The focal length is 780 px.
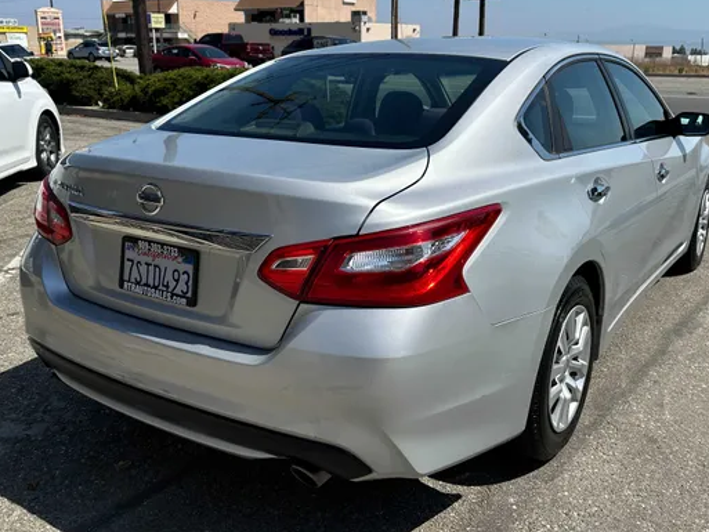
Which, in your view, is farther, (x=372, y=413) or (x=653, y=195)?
(x=653, y=195)

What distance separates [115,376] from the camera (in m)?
2.63

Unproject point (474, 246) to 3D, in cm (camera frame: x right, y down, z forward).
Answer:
(37, -6, 237)

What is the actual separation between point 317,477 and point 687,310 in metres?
3.37

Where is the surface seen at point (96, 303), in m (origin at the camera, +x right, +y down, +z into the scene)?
(-0.90, 0.13, 2.72)

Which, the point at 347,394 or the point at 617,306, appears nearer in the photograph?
the point at 347,394

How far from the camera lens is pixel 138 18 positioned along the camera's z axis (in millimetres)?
17015

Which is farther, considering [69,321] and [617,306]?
[617,306]

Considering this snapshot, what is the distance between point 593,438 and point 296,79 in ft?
6.70

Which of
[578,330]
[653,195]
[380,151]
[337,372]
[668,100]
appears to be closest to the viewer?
[337,372]

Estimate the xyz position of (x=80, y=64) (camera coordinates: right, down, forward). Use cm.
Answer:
(-599, -442, 1700)

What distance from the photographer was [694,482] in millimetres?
2995

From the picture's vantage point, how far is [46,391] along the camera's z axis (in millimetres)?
3696

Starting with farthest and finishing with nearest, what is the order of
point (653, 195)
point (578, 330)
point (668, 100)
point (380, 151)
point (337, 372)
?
point (668, 100), point (653, 195), point (578, 330), point (380, 151), point (337, 372)

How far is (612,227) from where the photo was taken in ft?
10.8

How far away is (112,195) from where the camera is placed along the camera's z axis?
2.59 meters

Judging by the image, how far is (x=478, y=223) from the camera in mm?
2406

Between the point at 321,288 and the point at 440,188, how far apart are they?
1.63ft

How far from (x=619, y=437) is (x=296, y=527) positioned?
1478 mm

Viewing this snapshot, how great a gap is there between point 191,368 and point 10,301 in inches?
116

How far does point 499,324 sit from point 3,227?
18.0ft

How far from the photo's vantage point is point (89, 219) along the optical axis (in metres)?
2.67

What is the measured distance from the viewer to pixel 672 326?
462 cm
